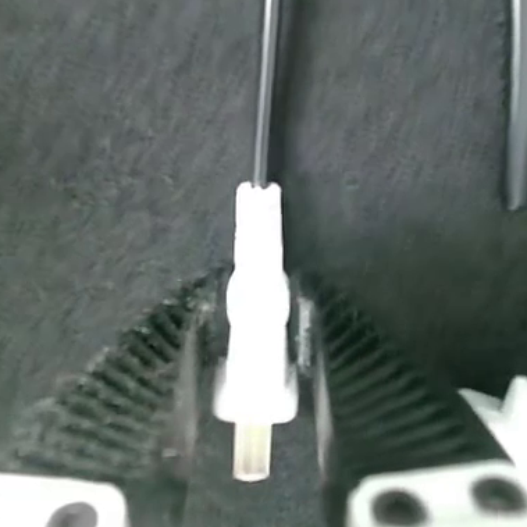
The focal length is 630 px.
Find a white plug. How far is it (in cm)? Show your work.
Location: (255, 398)
Edge pixels: (255, 185), (255, 480)
Size in pixels = 480 - 185 = 295 px
Real size ≈ 5.4 cm
Distance from the camera = focal length * real size / size in pixels = 630 * 5.4 / 295 = 11.5 cm
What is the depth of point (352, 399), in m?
0.094
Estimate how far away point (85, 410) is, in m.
0.092
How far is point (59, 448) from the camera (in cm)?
8.5
